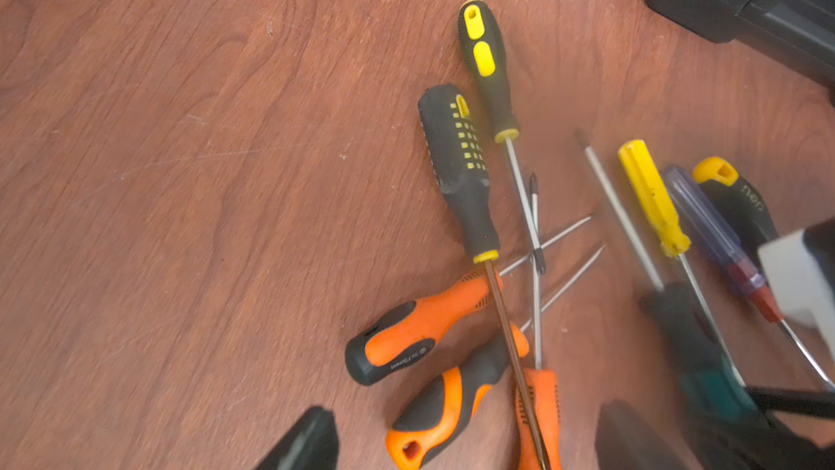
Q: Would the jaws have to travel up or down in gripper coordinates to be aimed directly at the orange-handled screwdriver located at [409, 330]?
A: down
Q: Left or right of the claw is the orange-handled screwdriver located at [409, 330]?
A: left
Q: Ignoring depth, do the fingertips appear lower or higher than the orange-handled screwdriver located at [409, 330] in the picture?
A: lower
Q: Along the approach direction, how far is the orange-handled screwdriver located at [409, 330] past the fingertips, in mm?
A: 78mm
